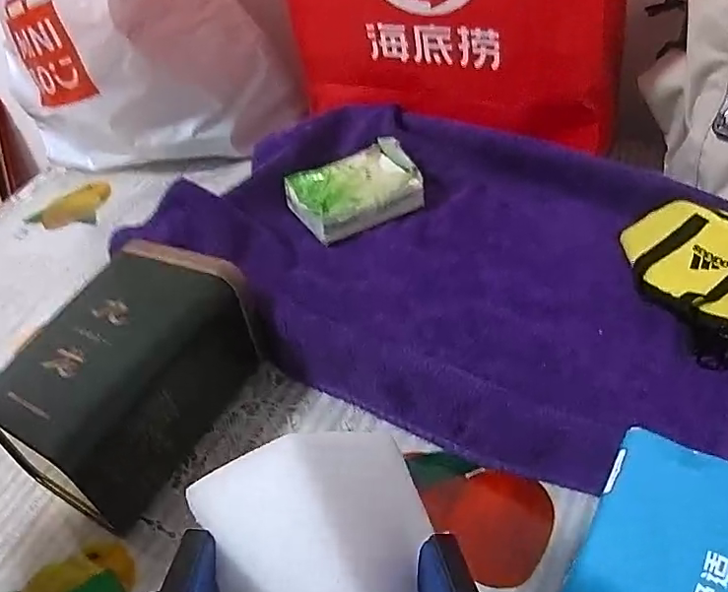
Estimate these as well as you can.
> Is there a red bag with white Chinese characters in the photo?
Yes, there is.
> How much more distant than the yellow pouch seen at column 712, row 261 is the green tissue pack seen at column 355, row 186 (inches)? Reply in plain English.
The range offset of the green tissue pack seen at column 355, row 186 beyond the yellow pouch seen at column 712, row 261 is 2.9 in.
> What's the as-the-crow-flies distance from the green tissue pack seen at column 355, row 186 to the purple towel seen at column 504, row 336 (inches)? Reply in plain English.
The Euclidean distance from the green tissue pack seen at column 355, row 186 to the purple towel seen at column 504, row 336 measures 5.2 in.
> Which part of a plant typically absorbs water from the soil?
The roots typically absorb water from the soil.
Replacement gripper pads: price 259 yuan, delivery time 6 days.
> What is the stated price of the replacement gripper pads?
The stated price of the replacement gripper pads is 259 yuan.
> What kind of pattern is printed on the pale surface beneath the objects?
A pattern of colourful fruit.
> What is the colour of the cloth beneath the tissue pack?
Purple.
